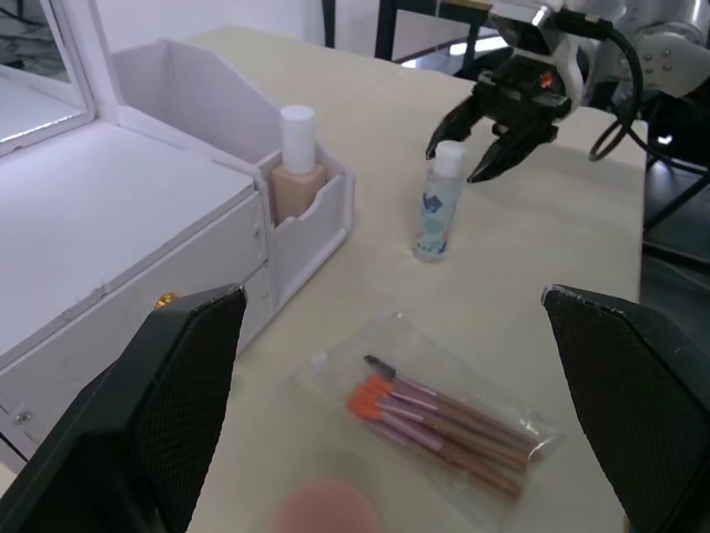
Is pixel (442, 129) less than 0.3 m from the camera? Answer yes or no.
no

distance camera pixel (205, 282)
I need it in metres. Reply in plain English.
Estimated at 0.231 m.

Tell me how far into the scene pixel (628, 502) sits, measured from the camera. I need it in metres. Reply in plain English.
0.069 m from the camera.

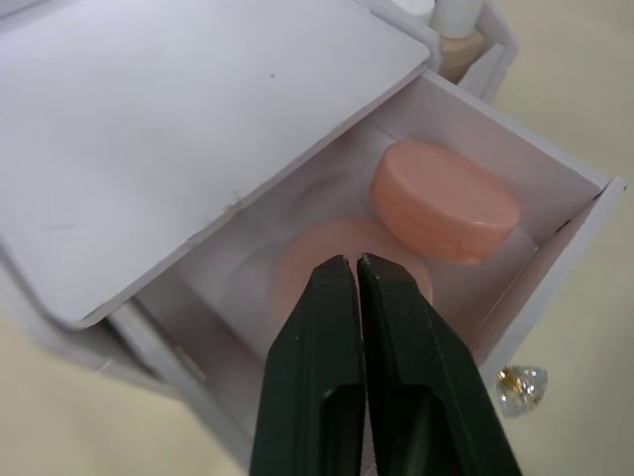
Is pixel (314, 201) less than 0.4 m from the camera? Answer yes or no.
yes

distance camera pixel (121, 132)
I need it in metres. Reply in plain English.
Estimated at 0.118 m.

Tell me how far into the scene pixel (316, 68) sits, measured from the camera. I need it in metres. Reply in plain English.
0.141 m from the camera.

